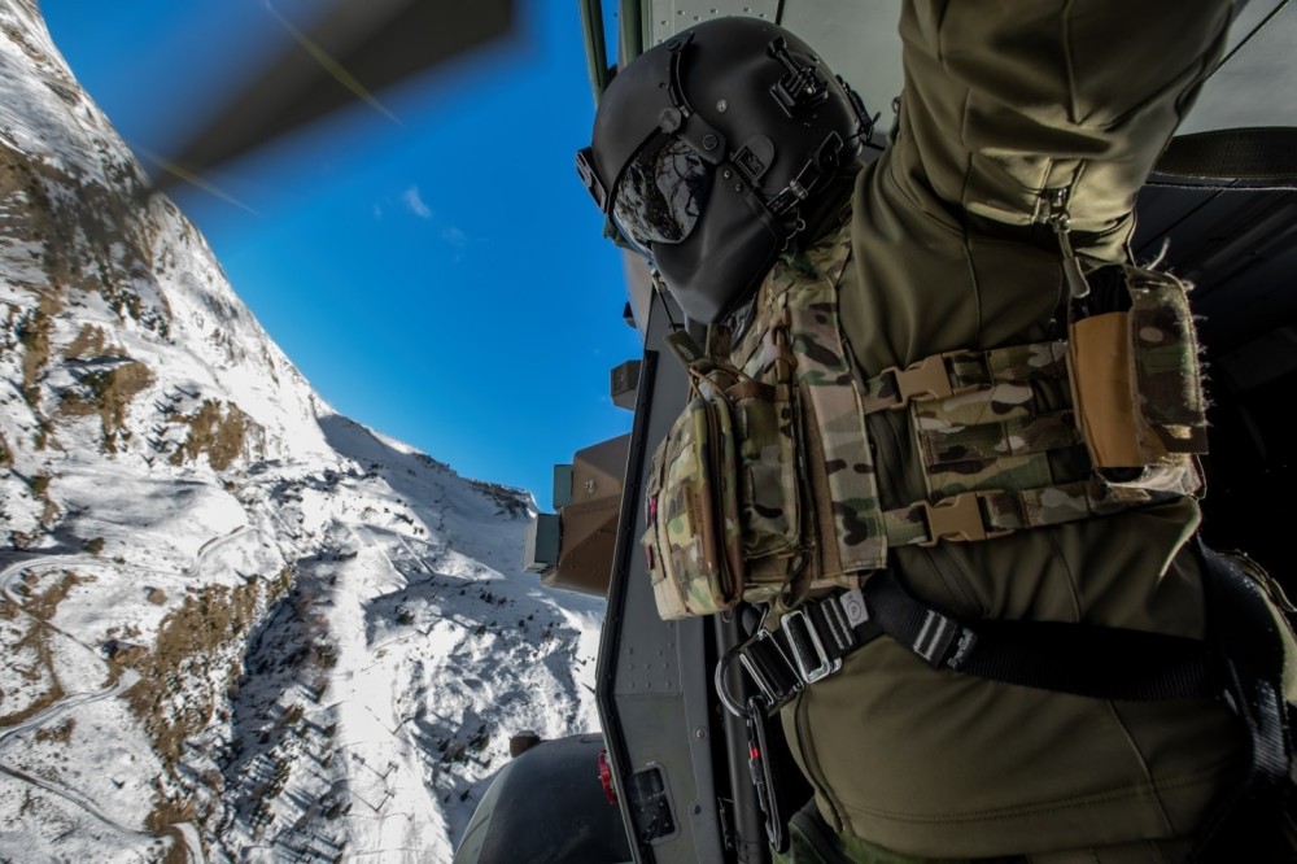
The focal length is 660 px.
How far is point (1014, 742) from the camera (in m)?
0.469
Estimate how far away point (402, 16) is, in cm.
50.1
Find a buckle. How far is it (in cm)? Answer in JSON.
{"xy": [957, 520], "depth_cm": 49.7}
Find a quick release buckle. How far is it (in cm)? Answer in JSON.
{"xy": [760, 673], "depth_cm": 59.6}
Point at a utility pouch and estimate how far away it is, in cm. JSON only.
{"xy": [724, 492], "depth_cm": 56.7}
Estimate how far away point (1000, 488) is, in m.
0.500
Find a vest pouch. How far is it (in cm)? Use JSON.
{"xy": [694, 510], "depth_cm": 56.9}
